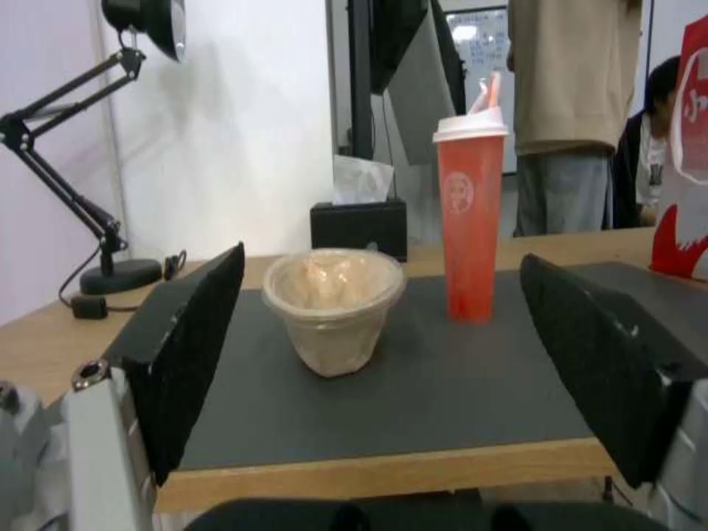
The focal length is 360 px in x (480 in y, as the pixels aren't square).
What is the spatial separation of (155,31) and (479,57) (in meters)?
2.73

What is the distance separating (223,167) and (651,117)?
7.370 feet

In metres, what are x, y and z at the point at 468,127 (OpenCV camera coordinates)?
(0.131, -0.117, 0.400)

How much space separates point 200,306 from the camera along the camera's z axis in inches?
3.83

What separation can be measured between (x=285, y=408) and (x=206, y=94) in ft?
2.43

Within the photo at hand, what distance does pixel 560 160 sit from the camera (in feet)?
3.95

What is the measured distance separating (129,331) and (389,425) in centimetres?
23.4

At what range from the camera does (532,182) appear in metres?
1.36

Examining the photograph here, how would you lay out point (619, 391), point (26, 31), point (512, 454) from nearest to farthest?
point (619, 391), point (512, 454), point (26, 31)

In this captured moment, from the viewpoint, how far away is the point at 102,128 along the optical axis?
0.84m

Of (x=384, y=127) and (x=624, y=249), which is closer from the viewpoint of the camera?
(x=624, y=249)

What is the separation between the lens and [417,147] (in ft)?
6.80

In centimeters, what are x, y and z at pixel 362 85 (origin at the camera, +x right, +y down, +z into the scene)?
(2.9, -37.5, 98.5)

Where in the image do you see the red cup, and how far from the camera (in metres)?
(470, 221), 0.422 metres

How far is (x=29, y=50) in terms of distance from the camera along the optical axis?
81.5 centimetres

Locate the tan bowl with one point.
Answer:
(333,310)

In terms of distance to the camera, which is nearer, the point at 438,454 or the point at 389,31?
the point at 438,454

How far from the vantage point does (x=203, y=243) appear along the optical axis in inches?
35.60

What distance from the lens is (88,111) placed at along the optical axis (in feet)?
2.73
